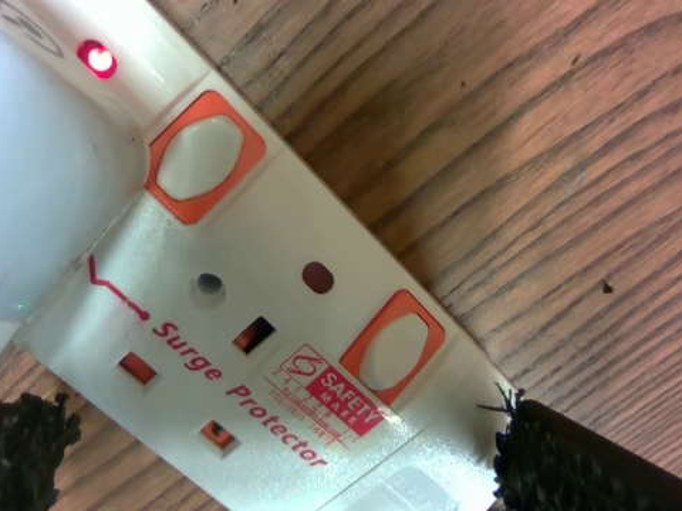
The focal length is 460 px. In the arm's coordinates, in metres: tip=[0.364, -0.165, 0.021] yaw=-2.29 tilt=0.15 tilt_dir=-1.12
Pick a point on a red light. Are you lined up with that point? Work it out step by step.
Red light: at (94, 54)
Where the gripper would land: (286, 420)
Error right in the image: about -0.031 m
Error up in the image: about 0.071 m
Image right, in the arm's axes = (cos(yaw), sin(yaw)) = (cos(-2.29), sin(-2.29)) = (-0.659, -0.752)
Image up, in the arm's axes = (-sin(yaw), cos(yaw)) = (0.752, -0.659)
Move = error right * image right + error up * image up = -0.031 * (-0.659, -0.752) + 0.071 * (0.752, -0.659) = (0.074, -0.023) m
Target = tip + move = (0.364, -0.165) + (0.074, -0.023) = (0.438, -0.188) m
Length of the move = sqrt(0.074^2 + (-0.023)^2) = 0.077 m
Lined up (within 0.02 m)? 0.077 >= 0.02, so no
